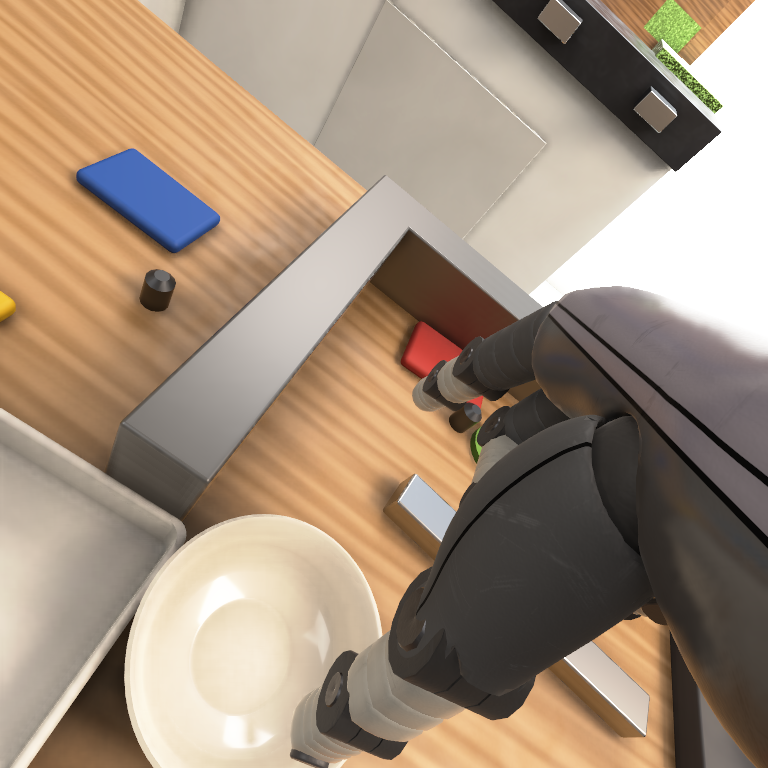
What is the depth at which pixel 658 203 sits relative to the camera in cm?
203.4

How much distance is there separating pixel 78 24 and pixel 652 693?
628 millimetres

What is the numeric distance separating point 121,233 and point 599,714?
1.327 feet

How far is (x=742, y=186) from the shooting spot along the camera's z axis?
6.227 ft

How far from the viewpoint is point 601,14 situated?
0.940m

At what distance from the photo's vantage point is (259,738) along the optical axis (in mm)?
200

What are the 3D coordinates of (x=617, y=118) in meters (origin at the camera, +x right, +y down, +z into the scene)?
(0.492, -0.560, 1.064)

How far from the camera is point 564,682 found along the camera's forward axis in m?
0.300

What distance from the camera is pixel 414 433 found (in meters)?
0.343

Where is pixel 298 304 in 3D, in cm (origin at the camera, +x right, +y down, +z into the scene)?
(-4.5, -4.2, 26.4)

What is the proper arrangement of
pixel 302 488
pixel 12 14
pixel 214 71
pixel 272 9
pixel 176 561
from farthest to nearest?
pixel 272 9
pixel 214 71
pixel 12 14
pixel 302 488
pixel 176 561

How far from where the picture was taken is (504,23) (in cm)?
103.2

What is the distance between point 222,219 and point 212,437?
0.684 ft

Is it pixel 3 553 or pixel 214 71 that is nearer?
pixel 3 553

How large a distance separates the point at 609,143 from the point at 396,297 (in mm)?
961

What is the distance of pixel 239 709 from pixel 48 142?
33.3 cm

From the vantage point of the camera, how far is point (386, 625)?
0.862 ft

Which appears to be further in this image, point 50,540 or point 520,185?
point 520,185

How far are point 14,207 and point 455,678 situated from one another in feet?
1.051

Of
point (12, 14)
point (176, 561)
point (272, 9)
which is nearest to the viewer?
point (176, 561)

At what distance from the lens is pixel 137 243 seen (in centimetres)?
30.5

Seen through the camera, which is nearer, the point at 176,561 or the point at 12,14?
the point at 176,561

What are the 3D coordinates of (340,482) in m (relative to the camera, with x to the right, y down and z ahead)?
(-0.025, 0.057, 0.293)
